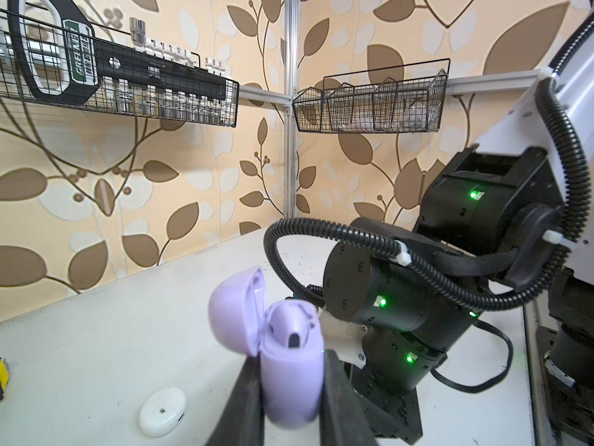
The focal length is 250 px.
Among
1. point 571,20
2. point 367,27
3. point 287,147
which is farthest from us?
point 287,147

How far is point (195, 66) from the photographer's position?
18.02 inches

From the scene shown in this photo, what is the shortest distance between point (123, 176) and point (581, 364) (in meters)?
0.821

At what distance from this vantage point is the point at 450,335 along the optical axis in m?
0.206

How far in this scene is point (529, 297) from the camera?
0.564 feet

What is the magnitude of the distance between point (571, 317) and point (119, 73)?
2.304 feet

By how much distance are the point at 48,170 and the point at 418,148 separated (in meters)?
0.831

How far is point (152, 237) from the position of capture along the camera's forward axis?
61.9 centimetres

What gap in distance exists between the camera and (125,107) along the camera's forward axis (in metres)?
0.400

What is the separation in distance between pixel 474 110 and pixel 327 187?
1.473 feet

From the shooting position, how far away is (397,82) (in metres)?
0.657

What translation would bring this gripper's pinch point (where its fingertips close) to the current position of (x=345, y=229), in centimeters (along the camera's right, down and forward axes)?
(3.0, -4.7, 4.9)

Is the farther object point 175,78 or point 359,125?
point 359,125

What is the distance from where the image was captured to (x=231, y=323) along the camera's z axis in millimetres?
81

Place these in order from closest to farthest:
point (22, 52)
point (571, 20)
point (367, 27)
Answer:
point (22, 52)
point (571, 20)
point (367, 27)

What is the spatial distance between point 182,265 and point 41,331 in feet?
0.848

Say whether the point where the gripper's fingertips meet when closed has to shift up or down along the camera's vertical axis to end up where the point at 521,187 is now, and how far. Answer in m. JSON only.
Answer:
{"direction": "up", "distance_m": 0.073}

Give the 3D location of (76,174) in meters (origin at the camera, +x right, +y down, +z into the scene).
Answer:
(-0.435, -0.090, 0.482)

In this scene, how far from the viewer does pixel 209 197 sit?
72.1 cm

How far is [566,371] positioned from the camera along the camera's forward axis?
1.085ft

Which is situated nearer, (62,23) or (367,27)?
(62,23)

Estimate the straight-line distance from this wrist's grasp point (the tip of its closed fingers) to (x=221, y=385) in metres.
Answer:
0.286

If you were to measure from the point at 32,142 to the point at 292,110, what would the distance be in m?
0.683

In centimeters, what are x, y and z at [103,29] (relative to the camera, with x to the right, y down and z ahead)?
(-36.9, -34.5, 46.4)

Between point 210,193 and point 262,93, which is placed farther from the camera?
point 262,93

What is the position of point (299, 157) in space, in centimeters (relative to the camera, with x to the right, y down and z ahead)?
(1.0, -23.2, 94.6)

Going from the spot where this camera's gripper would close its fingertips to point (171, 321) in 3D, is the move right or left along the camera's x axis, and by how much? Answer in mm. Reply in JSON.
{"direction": "left", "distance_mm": 217}
